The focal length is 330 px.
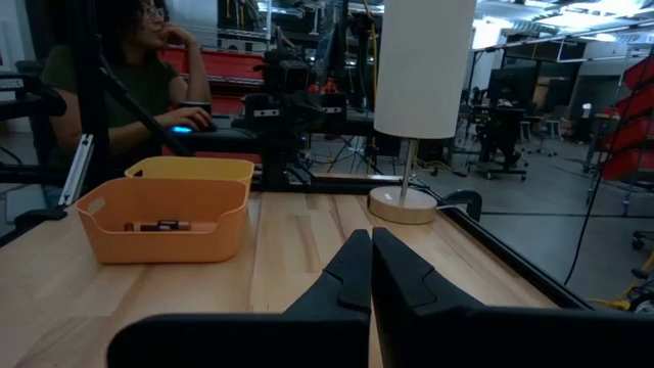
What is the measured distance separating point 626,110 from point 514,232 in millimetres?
1882

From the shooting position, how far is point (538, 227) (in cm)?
300.8

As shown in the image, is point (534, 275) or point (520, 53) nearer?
point (534, 275)

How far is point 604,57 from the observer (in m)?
4.681

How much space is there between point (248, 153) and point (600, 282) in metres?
2.447

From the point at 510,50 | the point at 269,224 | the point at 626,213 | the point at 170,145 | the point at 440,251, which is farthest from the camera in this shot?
the point at 510,50

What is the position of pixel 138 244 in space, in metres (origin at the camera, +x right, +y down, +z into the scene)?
(-0.235, 0.072, 0.408)

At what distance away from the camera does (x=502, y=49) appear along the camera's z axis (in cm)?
494.4

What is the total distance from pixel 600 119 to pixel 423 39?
5108 mm

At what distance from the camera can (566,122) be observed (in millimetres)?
5035

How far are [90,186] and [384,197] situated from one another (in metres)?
0.603

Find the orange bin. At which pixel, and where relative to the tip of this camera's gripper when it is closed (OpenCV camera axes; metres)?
(165, 217), offset (-0.276, 0.031, 0.428)

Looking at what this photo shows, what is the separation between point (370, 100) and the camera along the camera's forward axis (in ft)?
4.639

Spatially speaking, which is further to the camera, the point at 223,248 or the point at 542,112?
the point at 542,112

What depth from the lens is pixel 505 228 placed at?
2.929 m

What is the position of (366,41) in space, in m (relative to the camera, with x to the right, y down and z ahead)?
(0.151, -0.585, 1.344)

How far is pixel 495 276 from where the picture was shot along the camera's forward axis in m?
0.475

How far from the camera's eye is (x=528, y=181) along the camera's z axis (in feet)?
14.768
